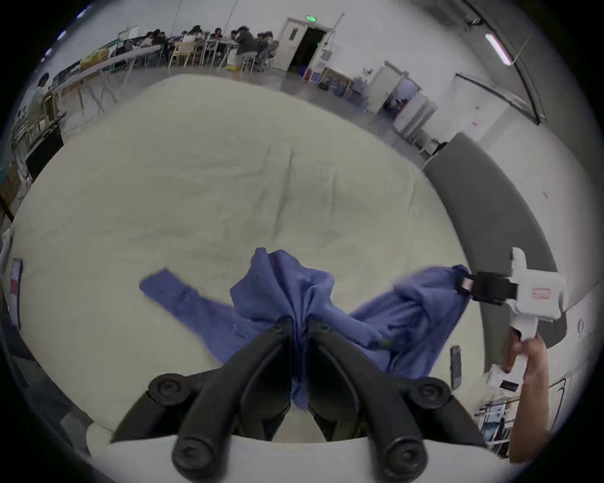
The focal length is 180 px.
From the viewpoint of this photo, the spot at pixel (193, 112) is 0.44 m away.
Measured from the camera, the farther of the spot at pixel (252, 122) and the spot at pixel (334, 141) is the spot at pixel (334, 141).
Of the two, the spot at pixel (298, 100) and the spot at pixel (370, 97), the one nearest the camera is the spot at pixel (298, 100).
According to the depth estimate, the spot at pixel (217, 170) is 0.35 m from the camera.
